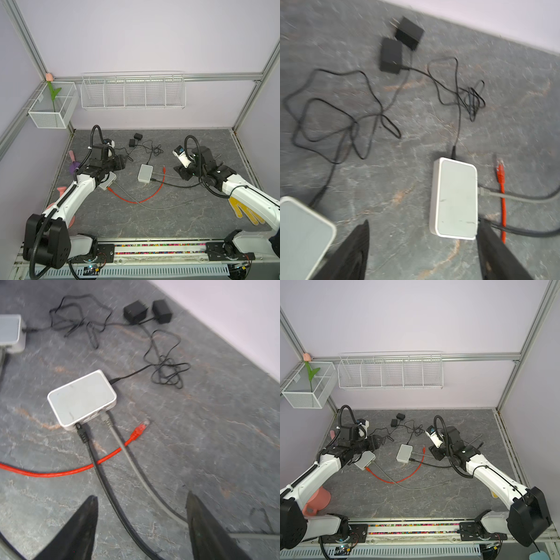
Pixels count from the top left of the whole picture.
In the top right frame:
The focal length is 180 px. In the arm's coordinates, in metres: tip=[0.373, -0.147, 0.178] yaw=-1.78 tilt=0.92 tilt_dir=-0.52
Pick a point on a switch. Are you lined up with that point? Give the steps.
Switch: pixel (454, 197)
Going straight down, the gripper lands at: (370, 223)
Gap right in the picture ~ 0.118 m
Gap up in the picture ~ 0.031 m
Picture right, in the arm's axes = (cos(yaw), sin(yaw)) = (cos(-1.78), sin(-1.78)) = (-0.208, -0.978)
Picture up, in the arm's axes = (-sin(yaw), cos(yaw)) = (0.978, -0.208)
Move = gap right * picture right + gap up * picture up = 0.118 * (-0.208, -0.978) + 0.031 * (0.978, -0.208) = (0.006, -0.122) m
Goal = tip + move = (0.373, -0.147) + (0.006, -0.122) = (0.379, -0.269) m
Length of the move = sqrt(0.006**2 + (-0.122)**2) = 0.122 m
Lined up (within 0.02 m)? 0.122 >= 0.02, so no
